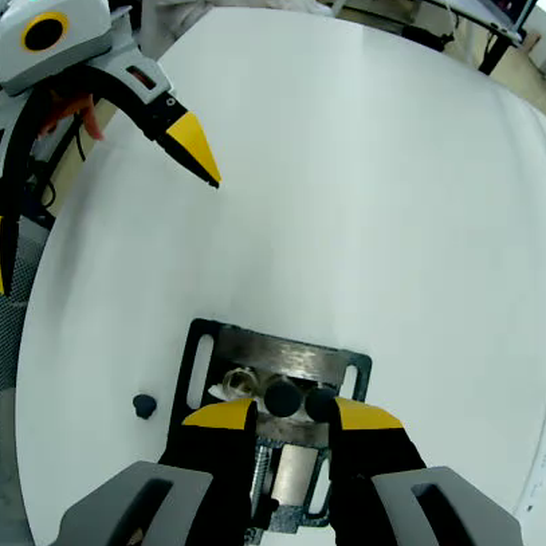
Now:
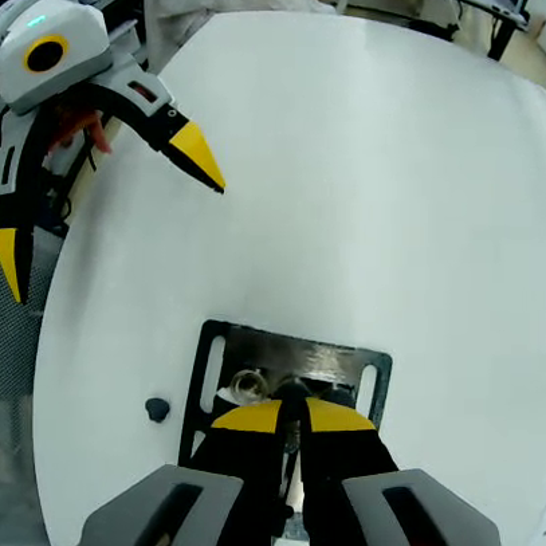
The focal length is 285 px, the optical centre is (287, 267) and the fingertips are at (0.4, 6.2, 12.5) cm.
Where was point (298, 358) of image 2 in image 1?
[286, 358]
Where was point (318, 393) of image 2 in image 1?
[306, 391]
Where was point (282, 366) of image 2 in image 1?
[270, 366]
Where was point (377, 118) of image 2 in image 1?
[368, 124]
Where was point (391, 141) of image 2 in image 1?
[379, 147]
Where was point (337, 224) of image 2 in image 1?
[325, 227]
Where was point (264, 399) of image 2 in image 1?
[250, 397]
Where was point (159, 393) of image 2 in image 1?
[146, 390]
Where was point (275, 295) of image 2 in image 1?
[263, 295]
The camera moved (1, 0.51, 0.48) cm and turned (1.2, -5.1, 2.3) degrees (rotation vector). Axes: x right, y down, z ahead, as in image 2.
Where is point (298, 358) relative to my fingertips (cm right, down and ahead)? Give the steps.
Same point in image 1: (286, 358)
Lens distortion: small
Corrected for the turn = (286, 358) rotated by (-1.2, 5.1, -2.3) degrees = (315, 364)
Parallax in x = 315 − 298 = 17 px
Pixels from centre = 315 − 287 = 28 px
Depth = (focal length × move right − pixels from centre × move ahead) ÷ parallax = (285 × 1 − 28 × 0.48) ÷ 17 = (285 − 13.44) ÷ 17 = 271.56 ÷ 17 = 16.0 cm
Right of the camera ≈ 0.6 cm
Down from the camera ≈ 5.3 cm
From the fingertips = (right, down, depth) − fingertips = (0.6, 5.3, 16.0) − (0.4, 6.2, 12.5) = (0.2, -0.9, 3.5) cm
Would the fingertips close on that exact spot? no
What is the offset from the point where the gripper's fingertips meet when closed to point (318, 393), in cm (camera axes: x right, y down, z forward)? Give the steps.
Same point in image 1: (306, 391)
Lens distortion: small
Corrected for the turn = (306, 391) rotated by (-1.2, 5.1, -2.3) degrees = (337, 398)
Parallax in x = 337 − 318 = 19 px
Pixels from centre = 337 − 287 = 50 px
Depth = (focal length × move right − pixels from centre × move ahead) ÷ parallax = (285 × 1 − 50 × 0.48) ÷ 19 = (285 − 24) ÷ 19 = 261 ÷ 19 = 13.7 cm
Right of the camera ≈ 1.6 cm
Down from the camera ≈ 6.5 cm
From the fingertips = (right, down, depth) − fingertips = (1.6, 6.5, 13.7) − (0.4, 6.2, 12.5) = (1.2, 0.3, 1.2) cm
Would the fingertips close on that exact spot? maybe
